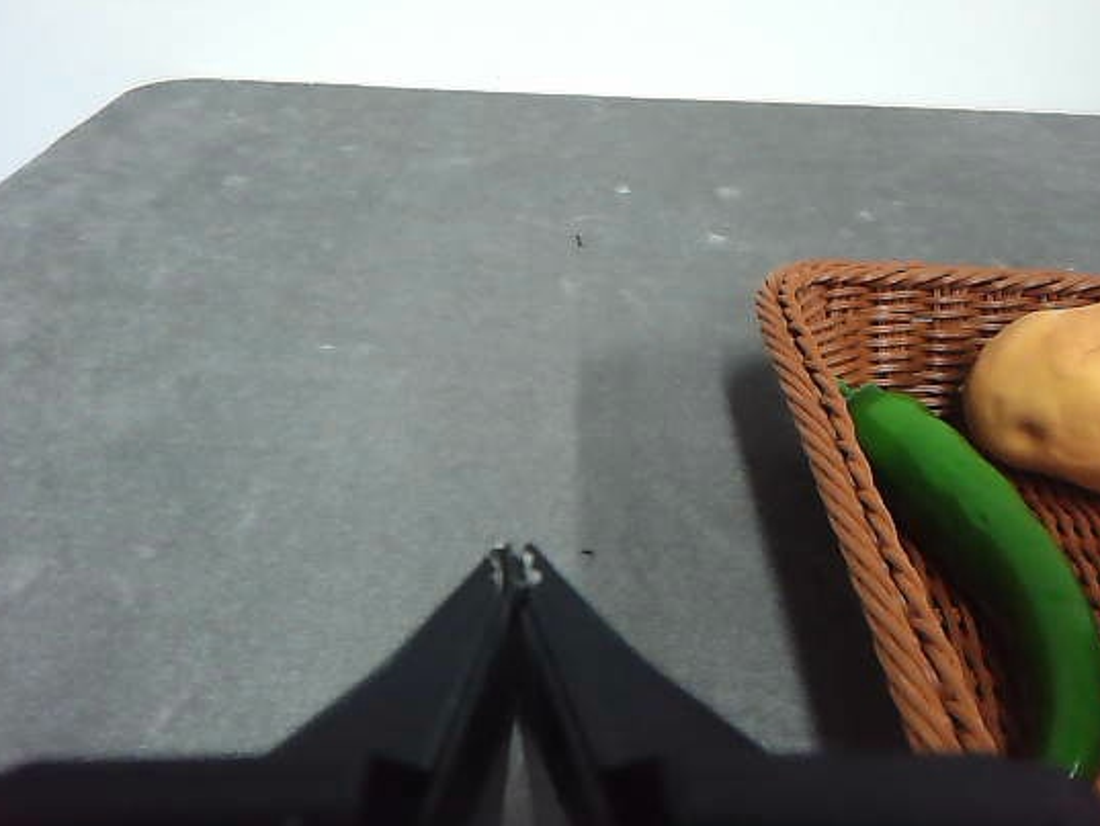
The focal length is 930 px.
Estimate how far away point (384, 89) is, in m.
0.742
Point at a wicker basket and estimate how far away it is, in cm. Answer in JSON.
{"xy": [898, 324], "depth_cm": 35.3}
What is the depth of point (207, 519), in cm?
31.6
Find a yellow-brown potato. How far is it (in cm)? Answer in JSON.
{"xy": [1062, 382], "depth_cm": 29.6}
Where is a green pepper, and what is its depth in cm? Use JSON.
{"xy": [965, 515], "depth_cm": 26.9}
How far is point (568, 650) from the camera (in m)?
0.098
